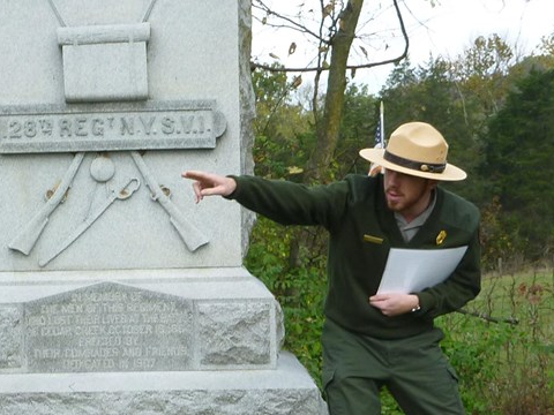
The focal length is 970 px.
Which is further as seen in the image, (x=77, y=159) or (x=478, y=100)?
(x=478, y=100)

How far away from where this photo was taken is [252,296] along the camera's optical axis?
4421 millimetres

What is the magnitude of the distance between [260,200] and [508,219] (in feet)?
69.9

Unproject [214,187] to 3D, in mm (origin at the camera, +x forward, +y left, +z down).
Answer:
(3626, 235, -75)

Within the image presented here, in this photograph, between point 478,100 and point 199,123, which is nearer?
point 199,123

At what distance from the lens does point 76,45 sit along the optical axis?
4.51 meters

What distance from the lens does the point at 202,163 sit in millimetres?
4561

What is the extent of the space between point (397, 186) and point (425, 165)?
133mm

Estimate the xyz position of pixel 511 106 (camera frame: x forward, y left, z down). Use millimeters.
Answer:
(27618, -6666, -2867)

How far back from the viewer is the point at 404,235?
3.90 metres

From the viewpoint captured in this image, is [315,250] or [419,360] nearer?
[419,360]

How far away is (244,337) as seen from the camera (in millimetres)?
4421

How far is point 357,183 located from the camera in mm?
3940

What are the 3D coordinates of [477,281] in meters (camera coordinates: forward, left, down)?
(4.01, -0.83, 0.31)

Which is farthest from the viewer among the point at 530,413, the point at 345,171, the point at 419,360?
the point at 345,171

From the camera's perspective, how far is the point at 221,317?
173 inches

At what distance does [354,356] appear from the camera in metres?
3.87

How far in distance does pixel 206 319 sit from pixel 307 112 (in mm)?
12697

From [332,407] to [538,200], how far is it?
2253cm

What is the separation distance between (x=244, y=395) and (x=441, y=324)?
10.9 ft

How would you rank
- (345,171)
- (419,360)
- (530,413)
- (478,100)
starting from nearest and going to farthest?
(419,360) < (530,413) < (345,171) < (478,100)

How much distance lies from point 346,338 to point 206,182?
0.88 meters

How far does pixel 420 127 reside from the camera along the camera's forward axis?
12.8 feet
